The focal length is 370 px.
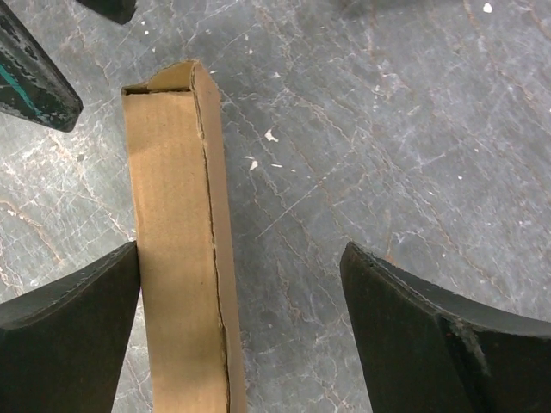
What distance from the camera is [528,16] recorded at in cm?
31.5

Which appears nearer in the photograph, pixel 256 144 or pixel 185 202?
pixel 185 202

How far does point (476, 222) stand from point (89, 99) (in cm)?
31.2

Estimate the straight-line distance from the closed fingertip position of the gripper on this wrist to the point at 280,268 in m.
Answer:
0.14

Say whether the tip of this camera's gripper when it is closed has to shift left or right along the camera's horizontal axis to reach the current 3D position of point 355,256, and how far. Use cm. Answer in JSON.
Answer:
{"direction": "right", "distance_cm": 4.3}

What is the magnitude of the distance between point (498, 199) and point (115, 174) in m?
0.30

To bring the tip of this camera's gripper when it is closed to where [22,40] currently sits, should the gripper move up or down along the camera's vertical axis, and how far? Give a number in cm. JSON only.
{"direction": "up", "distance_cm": 5.9}

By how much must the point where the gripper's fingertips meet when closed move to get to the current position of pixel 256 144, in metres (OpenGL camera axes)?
(-0.001, 0.064, -0.130)

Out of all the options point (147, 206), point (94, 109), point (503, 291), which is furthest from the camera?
point (503, 291)

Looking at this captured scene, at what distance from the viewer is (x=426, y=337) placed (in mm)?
82

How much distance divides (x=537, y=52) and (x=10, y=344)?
15.40 inches

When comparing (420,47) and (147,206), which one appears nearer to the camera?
(147,206)

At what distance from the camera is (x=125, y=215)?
0.26m

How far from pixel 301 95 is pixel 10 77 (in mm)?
221

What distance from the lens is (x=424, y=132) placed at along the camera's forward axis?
0.988 feet

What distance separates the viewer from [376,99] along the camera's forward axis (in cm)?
29.4

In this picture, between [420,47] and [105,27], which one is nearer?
[105,27]

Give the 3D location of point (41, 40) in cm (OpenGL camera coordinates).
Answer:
(-16.7, 11.9, -25.1)

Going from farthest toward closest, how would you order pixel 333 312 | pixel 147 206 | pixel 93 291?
1. pixel 333 312
2. pixel 147 206
3. pixel 93 291

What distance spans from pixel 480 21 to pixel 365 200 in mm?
170

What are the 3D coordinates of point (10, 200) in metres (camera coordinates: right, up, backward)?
(-0.189, 0.004, -0.249)

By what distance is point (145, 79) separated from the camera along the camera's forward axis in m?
0.26

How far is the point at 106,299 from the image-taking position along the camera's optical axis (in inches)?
4.20

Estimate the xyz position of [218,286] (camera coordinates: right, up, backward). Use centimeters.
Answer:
(-2.2, -3.1, -14.2)

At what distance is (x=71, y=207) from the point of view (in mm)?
257

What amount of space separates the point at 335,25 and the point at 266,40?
0.179 feet

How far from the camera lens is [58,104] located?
97mm
